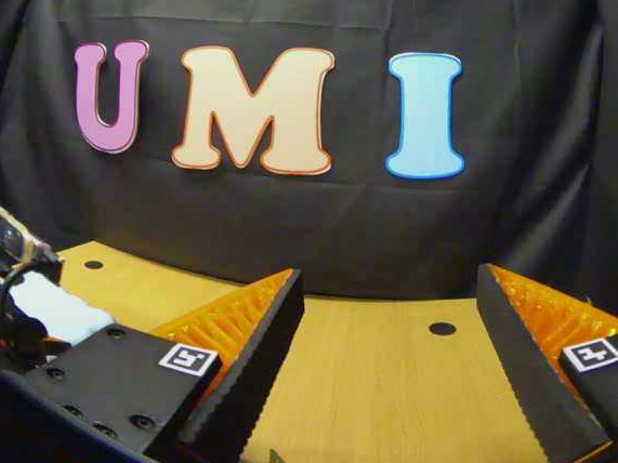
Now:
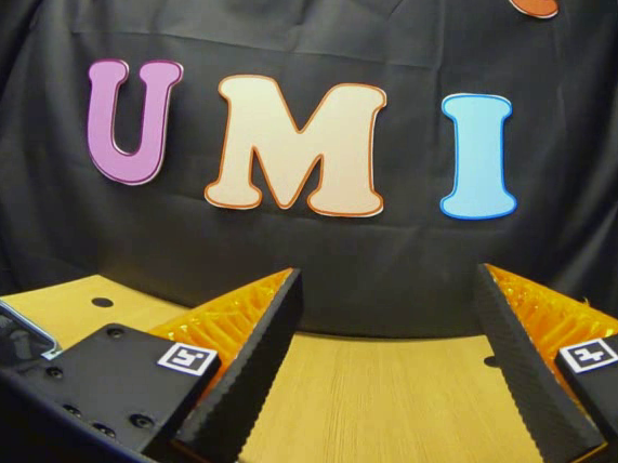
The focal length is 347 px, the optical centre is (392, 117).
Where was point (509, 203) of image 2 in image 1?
[456, 163]
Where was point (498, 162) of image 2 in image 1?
[445, 121]
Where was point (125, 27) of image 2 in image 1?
[102, 13]
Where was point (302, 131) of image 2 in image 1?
[255, 95]
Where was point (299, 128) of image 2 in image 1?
[252, 92]
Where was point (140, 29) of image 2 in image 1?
[115, 14]
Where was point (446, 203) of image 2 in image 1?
[392, 162]
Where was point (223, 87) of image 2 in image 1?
[186, 58]
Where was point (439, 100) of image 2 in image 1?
[387, 59]
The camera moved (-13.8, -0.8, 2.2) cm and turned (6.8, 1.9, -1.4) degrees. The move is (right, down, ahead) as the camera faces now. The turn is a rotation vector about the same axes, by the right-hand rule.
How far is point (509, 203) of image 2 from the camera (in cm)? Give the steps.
Same point in image 1: (456, 163)
Lens distortion: too large to triangulate
Estimated depth ≈ 70.1 cm
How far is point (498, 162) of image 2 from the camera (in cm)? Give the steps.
Same point in image 1: (445, 121)
Lens distortion: too large to triangulate
Estimated depth ≈ 71.9 cm
